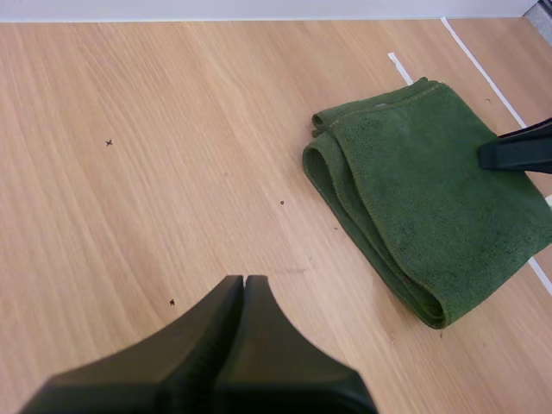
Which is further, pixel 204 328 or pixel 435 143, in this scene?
pixel 435 143

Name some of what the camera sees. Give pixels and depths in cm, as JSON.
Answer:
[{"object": "towel", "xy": [423, 208], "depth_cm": 28.4}]

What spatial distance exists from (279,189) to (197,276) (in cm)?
9.5

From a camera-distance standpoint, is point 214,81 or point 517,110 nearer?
point 214,81

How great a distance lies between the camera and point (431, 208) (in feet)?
0.939

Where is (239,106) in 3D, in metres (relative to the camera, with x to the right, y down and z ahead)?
(-0.037, -0.086, 0.292)

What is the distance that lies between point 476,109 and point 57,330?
49.2 centimetres

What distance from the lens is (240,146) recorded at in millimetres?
275

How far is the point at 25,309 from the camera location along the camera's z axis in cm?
18.0

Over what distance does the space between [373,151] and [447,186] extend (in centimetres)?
7.8

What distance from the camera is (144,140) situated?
0.246 m

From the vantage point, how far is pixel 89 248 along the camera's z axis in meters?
0.203

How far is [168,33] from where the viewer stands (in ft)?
0.977

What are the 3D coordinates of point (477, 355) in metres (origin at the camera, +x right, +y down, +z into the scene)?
(0.160, 0.124, 0.273)

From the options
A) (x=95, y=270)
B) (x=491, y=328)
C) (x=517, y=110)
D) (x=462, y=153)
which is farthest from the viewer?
(x=517, y=110)

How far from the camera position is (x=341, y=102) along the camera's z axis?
34.4 centimetres

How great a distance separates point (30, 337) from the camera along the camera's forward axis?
0.176 meters

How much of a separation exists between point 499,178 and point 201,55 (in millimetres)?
304
